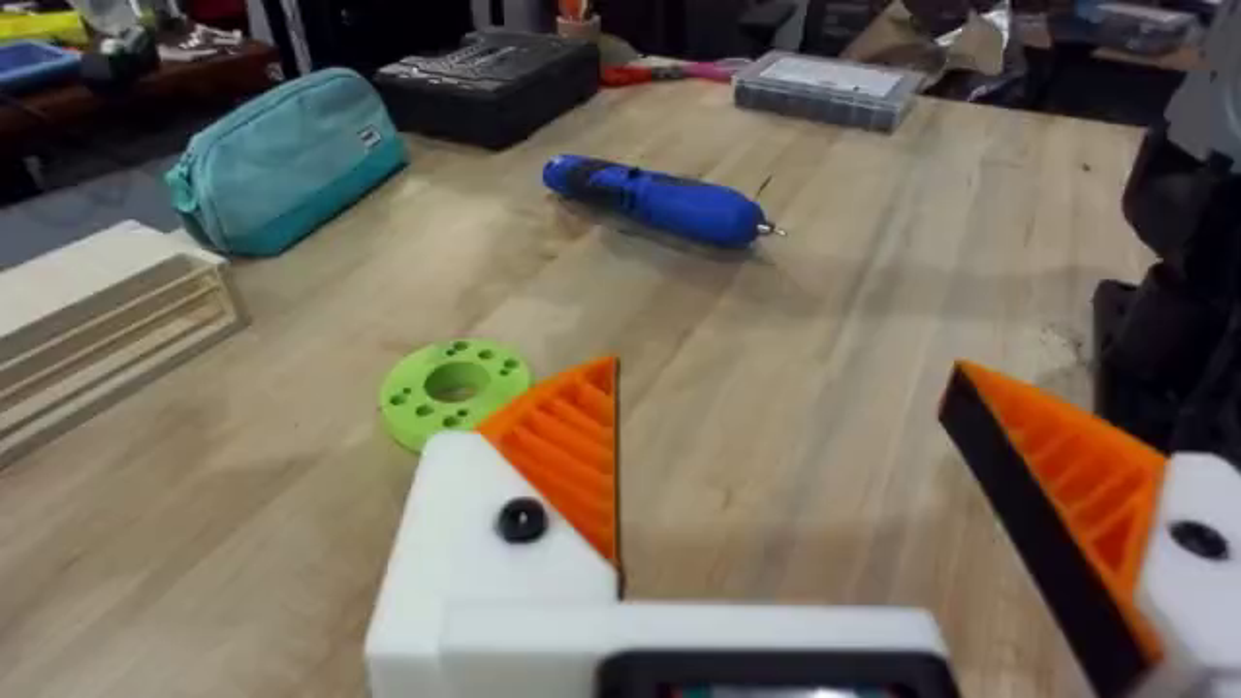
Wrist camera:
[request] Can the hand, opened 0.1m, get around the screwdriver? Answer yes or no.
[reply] Yes
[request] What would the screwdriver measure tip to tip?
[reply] In real life, the screwdriver is about 0.214m long.
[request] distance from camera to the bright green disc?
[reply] The bright green disc appears at a camera distance of 0.434m.
